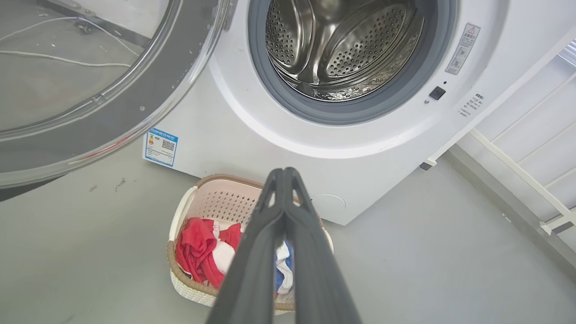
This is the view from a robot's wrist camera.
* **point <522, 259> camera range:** 111.3 centimeters
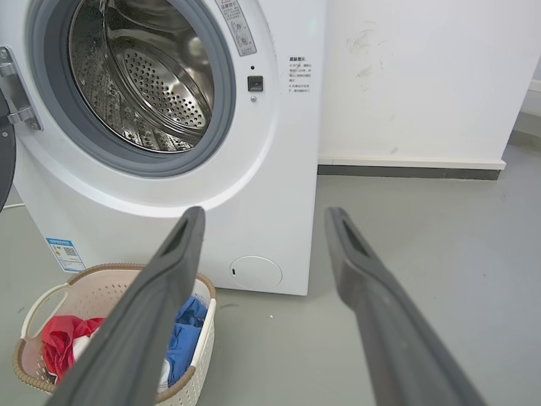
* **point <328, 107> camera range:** 102.9 centimeters
